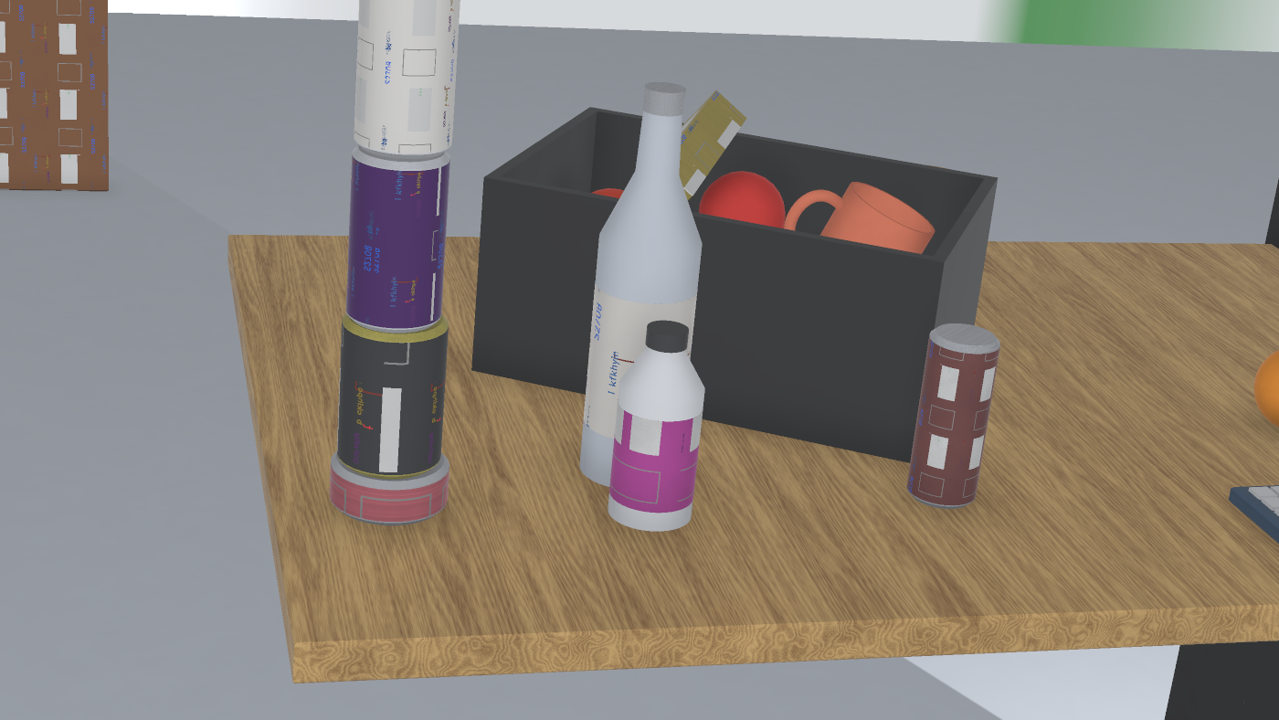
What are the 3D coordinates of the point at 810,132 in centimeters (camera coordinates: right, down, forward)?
(44.8, -59.7, 545.5)

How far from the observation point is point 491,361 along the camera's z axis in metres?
1.75

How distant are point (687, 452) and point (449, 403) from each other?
273mm

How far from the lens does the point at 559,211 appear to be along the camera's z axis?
168.0cm

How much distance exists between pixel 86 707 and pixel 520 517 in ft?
4.26

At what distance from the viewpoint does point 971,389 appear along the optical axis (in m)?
1.54

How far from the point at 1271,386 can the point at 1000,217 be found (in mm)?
3166

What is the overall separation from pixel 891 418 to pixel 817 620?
11.44 inches

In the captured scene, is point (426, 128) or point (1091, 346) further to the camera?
point (1091, 346)

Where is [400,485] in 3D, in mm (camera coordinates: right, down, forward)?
(-168, 88, 1463)

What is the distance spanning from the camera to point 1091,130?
5.73 m

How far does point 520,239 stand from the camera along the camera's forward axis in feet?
5.58

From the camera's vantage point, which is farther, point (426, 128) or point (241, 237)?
point (241, 237)

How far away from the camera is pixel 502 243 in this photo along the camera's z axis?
170.6 centimetres

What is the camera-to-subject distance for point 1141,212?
5039 millimetres

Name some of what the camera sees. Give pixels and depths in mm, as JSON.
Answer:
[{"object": "can", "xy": [391, 399], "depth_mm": 1438}]

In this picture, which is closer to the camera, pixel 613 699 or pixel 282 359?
pixel 282 359

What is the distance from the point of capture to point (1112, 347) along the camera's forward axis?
1944 mm
